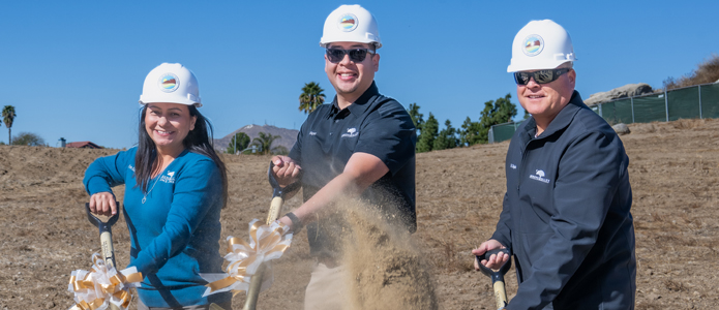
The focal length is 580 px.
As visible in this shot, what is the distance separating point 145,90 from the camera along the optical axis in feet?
9.50

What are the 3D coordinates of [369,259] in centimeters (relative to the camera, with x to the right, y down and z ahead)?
(5, 51, 283)

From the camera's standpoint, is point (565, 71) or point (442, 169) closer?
point (565, 71)

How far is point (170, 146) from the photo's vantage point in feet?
9.64

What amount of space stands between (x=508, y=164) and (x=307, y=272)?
4797 mm

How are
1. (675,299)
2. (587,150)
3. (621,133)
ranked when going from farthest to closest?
(621,133), (675,299), (587,150)

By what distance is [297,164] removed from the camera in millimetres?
3148

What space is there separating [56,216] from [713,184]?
1330 cm

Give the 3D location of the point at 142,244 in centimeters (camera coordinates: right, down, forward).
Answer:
(-106, 44, 282)

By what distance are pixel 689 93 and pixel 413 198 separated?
972 inches

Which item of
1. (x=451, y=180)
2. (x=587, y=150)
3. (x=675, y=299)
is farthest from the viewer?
(x=451, y=180)

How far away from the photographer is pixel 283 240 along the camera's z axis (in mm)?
2492

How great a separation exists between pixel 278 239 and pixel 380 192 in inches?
22.8

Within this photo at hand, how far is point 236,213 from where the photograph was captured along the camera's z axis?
11828mm

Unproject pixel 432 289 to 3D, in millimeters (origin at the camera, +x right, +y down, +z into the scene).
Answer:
(364, 669, 2863)

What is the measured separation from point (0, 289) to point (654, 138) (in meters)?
17.7

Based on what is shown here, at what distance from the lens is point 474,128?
51750 millimetres

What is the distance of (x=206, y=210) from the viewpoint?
272 centimetres

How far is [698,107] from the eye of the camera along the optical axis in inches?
918

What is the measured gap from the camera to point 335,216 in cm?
278

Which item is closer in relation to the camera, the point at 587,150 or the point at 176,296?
the point at 587,150

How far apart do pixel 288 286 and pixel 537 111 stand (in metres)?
4.75

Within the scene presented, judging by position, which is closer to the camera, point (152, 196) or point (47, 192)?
point (152, 196)
